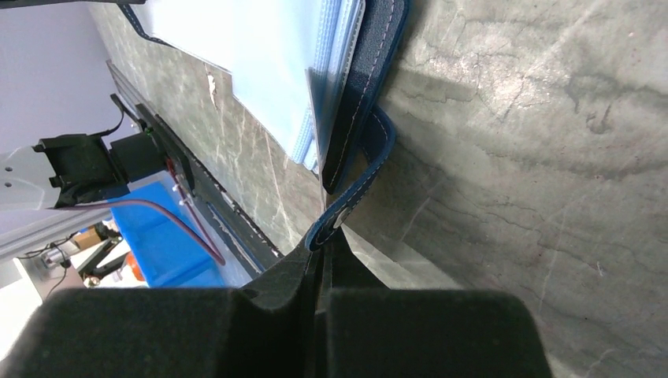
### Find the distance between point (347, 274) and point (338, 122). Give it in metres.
0.061

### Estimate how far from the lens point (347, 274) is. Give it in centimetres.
8.8

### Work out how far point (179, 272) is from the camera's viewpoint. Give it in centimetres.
59.9

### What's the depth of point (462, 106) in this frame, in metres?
0.095

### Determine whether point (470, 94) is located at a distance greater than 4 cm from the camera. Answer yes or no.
Yes.

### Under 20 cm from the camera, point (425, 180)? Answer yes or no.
Yes.

